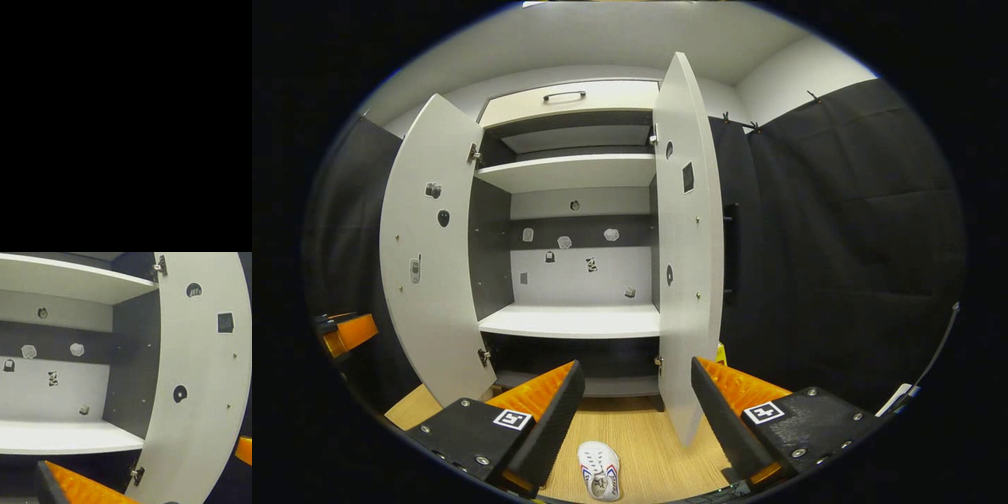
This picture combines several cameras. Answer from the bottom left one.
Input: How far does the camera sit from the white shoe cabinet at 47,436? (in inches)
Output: 21.9 in
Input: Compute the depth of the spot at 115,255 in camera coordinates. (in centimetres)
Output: 78.2 cm
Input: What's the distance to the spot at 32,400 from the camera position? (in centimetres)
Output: 72.8 cm
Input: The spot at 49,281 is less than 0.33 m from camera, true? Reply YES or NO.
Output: NO
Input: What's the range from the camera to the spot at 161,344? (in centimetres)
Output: 63.6 cm
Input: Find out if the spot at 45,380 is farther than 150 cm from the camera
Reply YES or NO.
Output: NO
